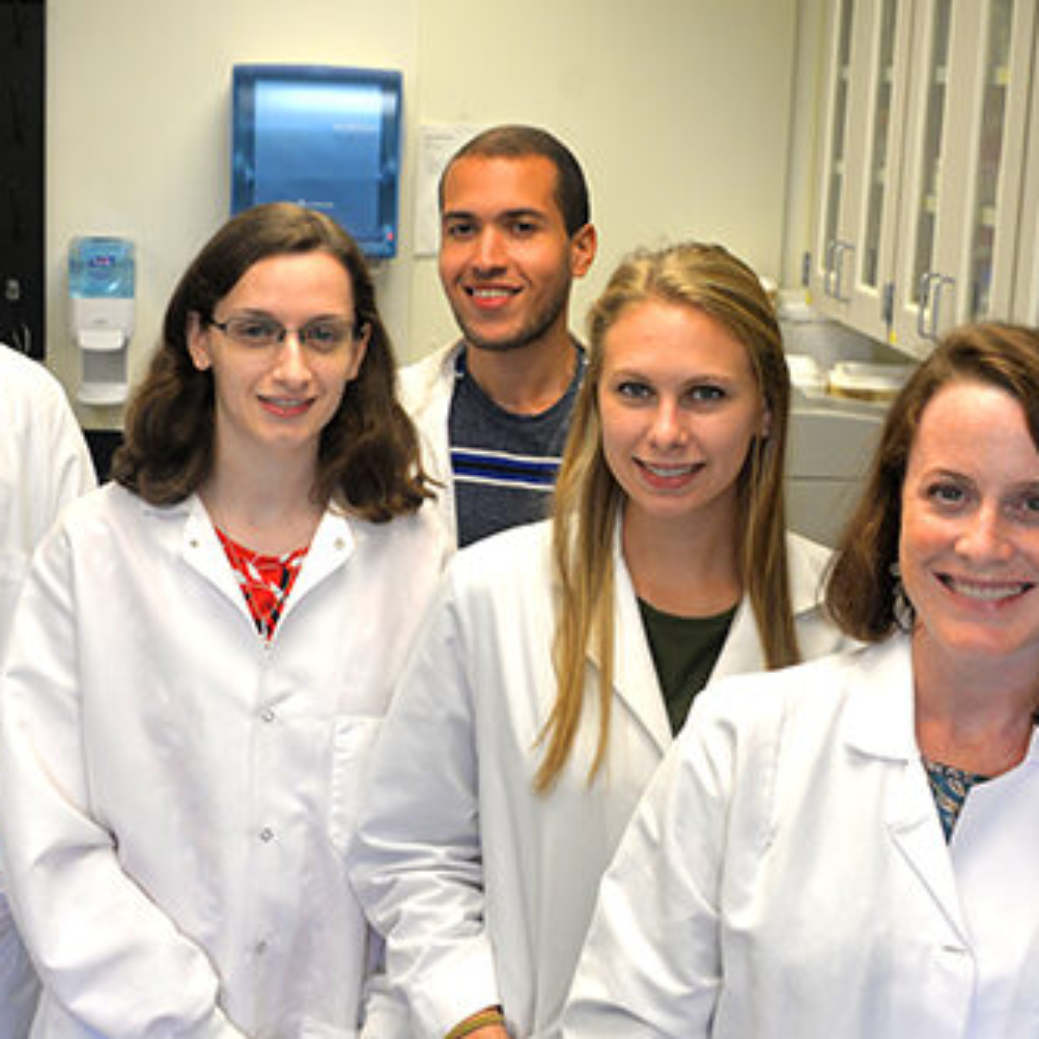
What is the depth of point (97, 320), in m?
3.96
